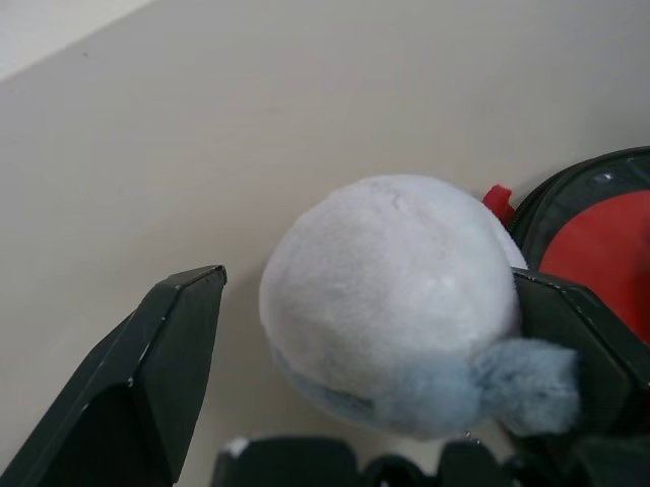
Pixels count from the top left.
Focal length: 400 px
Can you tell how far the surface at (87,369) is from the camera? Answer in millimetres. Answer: The depth is 60mm.
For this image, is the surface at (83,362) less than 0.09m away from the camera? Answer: yes
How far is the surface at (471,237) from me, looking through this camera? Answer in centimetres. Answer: 8.9cm, roughly.
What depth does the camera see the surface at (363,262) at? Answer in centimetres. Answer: Maybe 8.3cm.
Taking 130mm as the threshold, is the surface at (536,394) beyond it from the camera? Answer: no
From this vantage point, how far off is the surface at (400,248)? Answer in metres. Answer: It's roughly 0.083m from the lens.
